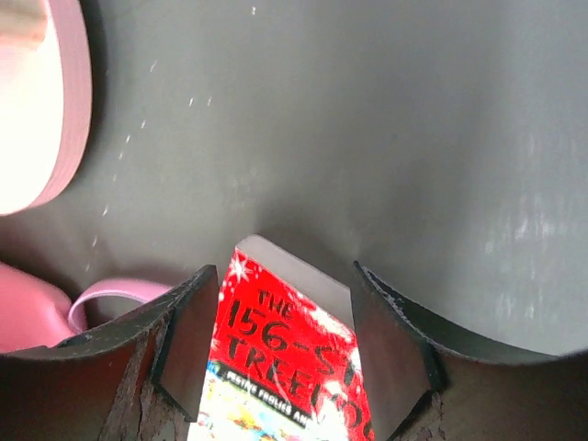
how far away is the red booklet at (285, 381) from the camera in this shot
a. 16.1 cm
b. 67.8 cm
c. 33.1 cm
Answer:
a
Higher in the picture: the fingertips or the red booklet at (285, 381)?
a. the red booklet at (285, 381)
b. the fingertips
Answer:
b
